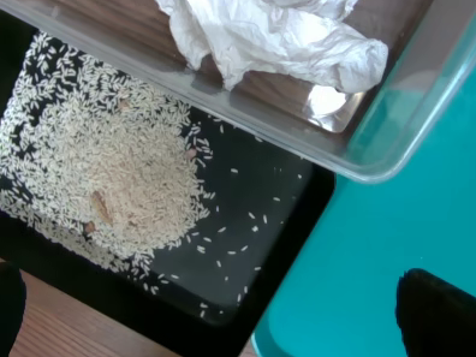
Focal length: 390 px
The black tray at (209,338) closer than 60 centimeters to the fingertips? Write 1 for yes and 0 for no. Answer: 1
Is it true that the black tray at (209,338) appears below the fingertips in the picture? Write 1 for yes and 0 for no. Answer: 1
